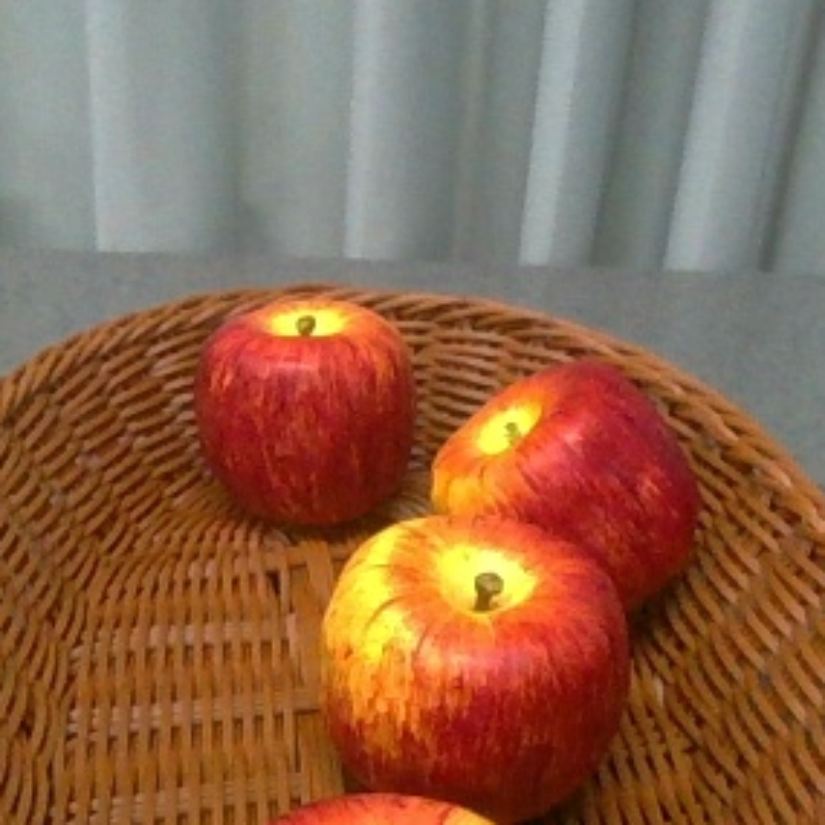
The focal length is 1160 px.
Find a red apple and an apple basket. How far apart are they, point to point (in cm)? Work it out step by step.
Red apple: pixel (305, 377), depth: about 34.1 cm
Apple basket: pixel (108, 629), depth: about 33.8 cm
Gap in the image plane: about 9.4 cm
Depth gap = 34.1 - 33.8 = 0.3 cm
Total distance = sqrt(gap in the image plane^2 + depth gap^2) = sqrt(9.4^2 + 0.3^2) = 9.4 cm
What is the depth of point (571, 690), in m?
0.24
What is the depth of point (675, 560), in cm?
30.7
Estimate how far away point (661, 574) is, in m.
0.30
